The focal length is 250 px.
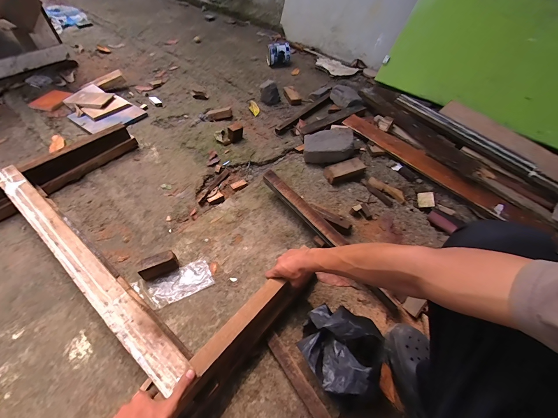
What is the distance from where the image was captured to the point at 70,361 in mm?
596

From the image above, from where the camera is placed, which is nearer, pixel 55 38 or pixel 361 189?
pixel 361 189

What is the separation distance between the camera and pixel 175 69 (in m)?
1.48

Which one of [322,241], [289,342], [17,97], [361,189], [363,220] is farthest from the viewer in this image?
[17,97]

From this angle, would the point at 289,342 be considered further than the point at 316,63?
No

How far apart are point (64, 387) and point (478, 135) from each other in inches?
61.25

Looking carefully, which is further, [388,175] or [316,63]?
[316,63]

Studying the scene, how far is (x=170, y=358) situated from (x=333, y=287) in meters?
0.44

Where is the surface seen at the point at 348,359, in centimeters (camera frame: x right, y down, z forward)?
(13.6, 29.5, 49.2)

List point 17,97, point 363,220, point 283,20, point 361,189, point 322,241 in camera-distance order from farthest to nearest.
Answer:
point 283,20 > point 17,97 > point 361,189 > point 363,220 > point 322,241

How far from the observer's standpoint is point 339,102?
1.24 metres

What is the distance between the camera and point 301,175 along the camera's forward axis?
39.42 inches

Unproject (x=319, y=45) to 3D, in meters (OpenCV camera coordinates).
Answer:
(0.267, -1.089, 1.676)

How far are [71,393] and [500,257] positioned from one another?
2.780 feet

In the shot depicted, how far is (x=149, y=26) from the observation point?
187.7 centimetres

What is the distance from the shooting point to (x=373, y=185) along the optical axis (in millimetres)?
976

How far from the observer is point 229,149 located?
1.10 m

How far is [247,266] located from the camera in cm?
76.1

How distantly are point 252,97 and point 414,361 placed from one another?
1273mm

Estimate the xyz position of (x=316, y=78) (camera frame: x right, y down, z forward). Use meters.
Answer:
(0.221, -0.776, 1.494)

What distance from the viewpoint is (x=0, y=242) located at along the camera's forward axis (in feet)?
2.54

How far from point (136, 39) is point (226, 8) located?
75.4cm

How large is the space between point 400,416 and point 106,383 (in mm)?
673
